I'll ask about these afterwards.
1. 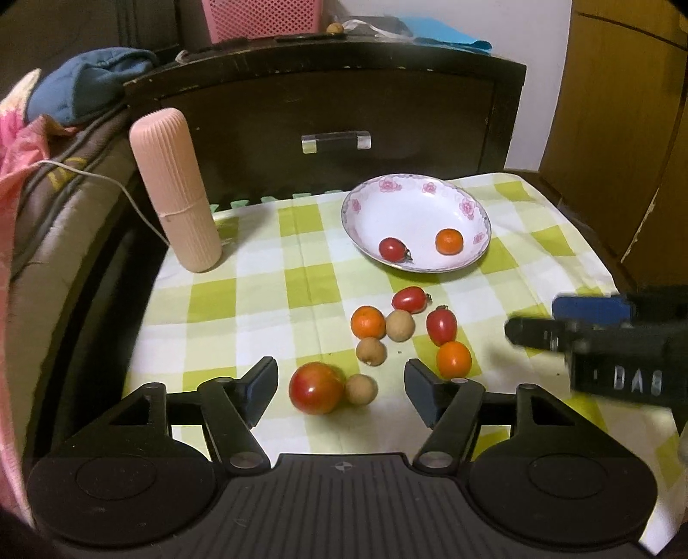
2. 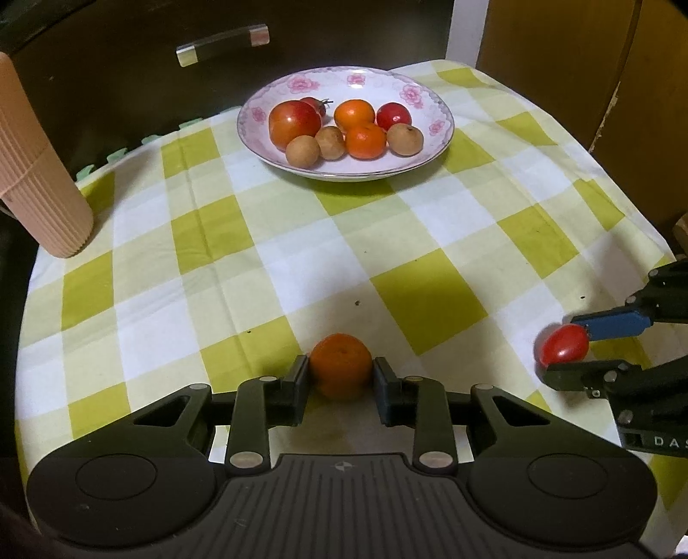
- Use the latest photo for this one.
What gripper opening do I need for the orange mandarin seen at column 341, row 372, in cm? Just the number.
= 2.9
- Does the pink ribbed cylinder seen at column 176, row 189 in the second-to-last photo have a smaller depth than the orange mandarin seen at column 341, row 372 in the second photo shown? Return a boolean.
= False
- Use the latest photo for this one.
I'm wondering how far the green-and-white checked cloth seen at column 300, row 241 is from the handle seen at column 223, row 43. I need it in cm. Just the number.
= 21.8
